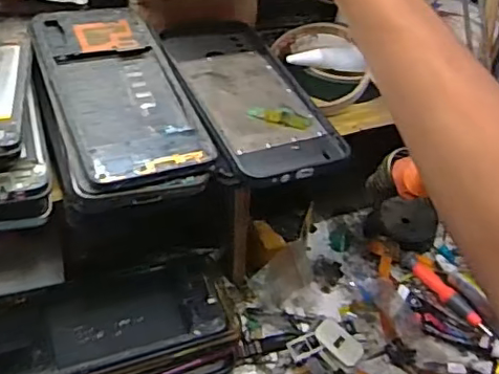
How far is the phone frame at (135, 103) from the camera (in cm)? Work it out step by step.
Opposite edges: (90, 10), (138, 190)
Actual span ~ 11.6 cm
Span in the image = sqrt((138 - 90)**2 + (190 - 10)**2) = 186 px
Focal length ~ 600 px
Depth = focal length * actual span / span in the image = 600 * 11.6 / 186 = 37.4 cm
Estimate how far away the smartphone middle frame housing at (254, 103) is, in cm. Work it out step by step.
Opposite edges: (214, 25), (299, 180)
Actual span ~ 12.3 cm
Span in the image = sqrt((299 - 214)**2 + (180 - 25)**2) = 177 px
Depth = focal length * actual span / span in the image = 600 * 12.3 / 177 = 41.7 cm
